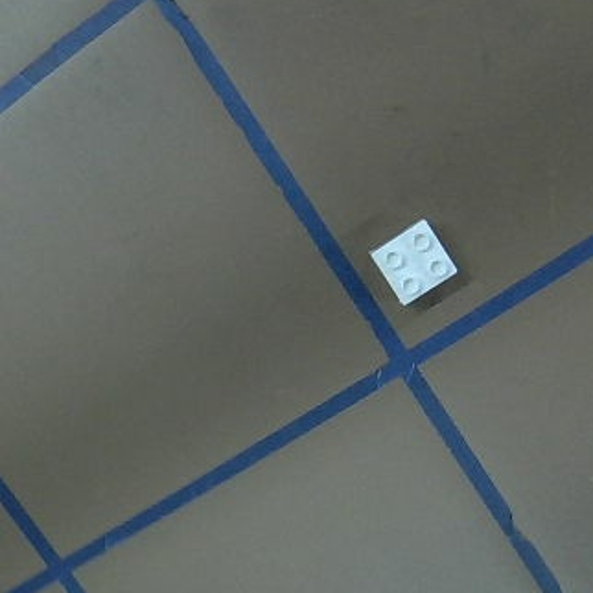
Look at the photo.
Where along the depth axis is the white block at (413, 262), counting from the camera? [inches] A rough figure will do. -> 17 inches
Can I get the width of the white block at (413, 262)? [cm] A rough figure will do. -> 3 centimeters
